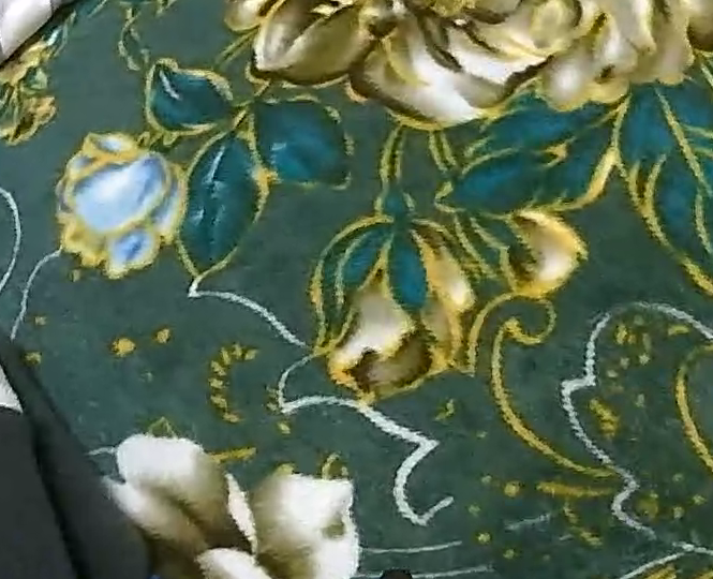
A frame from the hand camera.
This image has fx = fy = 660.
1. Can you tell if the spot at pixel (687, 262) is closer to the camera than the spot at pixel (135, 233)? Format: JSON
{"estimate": true}
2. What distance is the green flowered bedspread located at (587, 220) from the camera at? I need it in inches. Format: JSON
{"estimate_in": 8.9}
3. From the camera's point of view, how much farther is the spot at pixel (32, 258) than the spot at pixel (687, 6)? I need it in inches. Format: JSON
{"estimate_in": 2.1}
